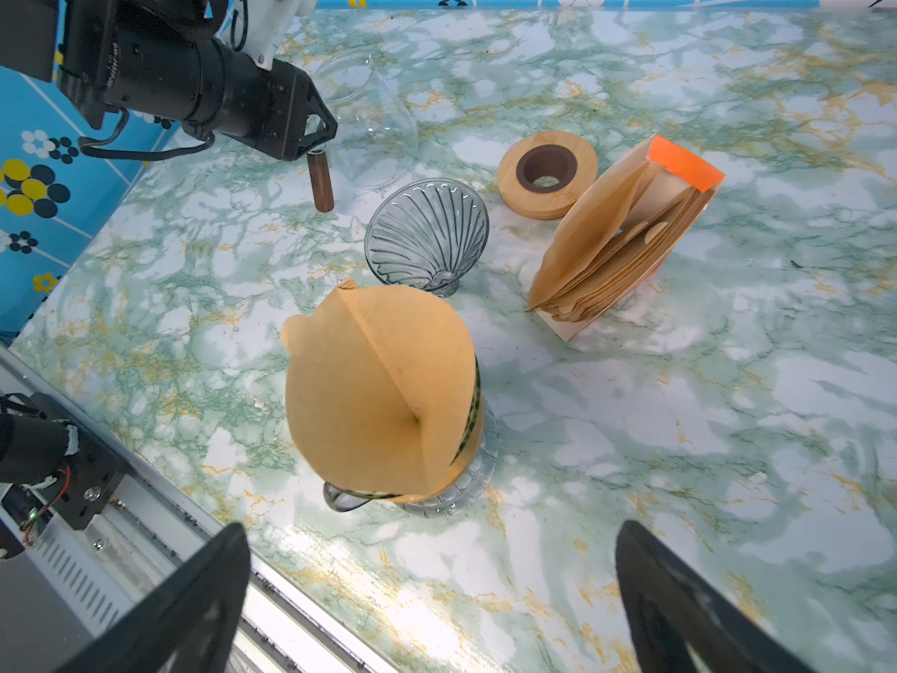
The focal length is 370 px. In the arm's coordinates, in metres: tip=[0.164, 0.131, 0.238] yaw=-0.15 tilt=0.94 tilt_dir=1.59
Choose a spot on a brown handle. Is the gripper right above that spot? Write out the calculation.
Brown handle: pixel (320, 164)
Going straight down, the gripper lands at: (496, 529)
Error right in the image ~ -0.154 m
Error up in the image ~ 0.331 m
Image right, in the arm's axes = (cos(yaw), sin(yaw)) = (cos(-0.15), sin(-0.15)) = (0.989, -0.149)
Image up, in the arm's axes = (-sin(yaw), cos(yaw)) = (0.149, 0.989)
Move = error right * image right + error up * image up = -0.154 * (0.989, -0.149) + 0.331 * (0.149, 0.989) = (-0.103, 0.350) m
Target = tip + move = (0.164, 0.131) + (-0.103, 0.350) = (0.061, 0.481) m
Length of the move = sqrt((-0.103)**2 + 0.350**2) = 0.365 m
Lined up (within 0.02 m)? 0.365 >= 0.02, so no
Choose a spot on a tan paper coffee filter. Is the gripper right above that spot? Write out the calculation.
Tan paper coffee filter: pixel (380, 382)
Going straight down, the gripper lands at: (496, 529)
Error right in the image ~ -0.052 m
Error up in the image ~ 0.075 m
Image right, in the arm's axes = (cos(yaw), sin(yaw)) = (cos(-0.15), sin(-0.15)) = (0.989, -0.149)
Image up, in the arm's axes = (-sin(yaw), cos(yaw)) = (0.149, 0.989)
Move = error right * image right + error up * image up = -0.052 * (0.989, -0.149) + 0.075 * (0.149, 0.989) = (-0.040, 0.082) m
Target = tip + move = (0.164, 0.131) + (-0.040, 0.082) = (0.124, 0.213) m
Length of the move = sqrt((-0.040)**2 + 0.082**2) = 0.091 m
Lined up (within 0.02 m)? 0.091 >= 0.02, so no
